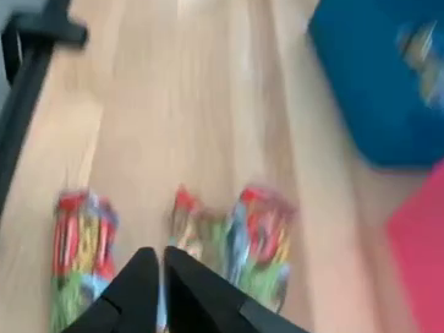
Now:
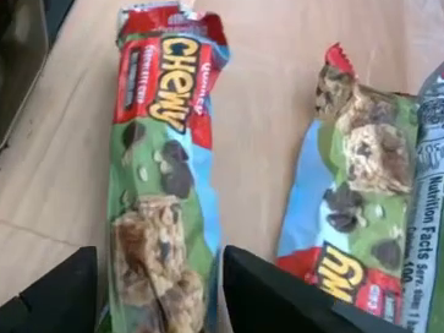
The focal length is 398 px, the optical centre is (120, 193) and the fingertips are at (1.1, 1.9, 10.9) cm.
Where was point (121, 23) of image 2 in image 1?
[56, 205]
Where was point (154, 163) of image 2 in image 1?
[75, 298]
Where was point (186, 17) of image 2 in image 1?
[92, 201]
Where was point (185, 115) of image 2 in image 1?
[93, 264]
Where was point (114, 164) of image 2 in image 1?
[54, 301]
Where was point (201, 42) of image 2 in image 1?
[101, 217]
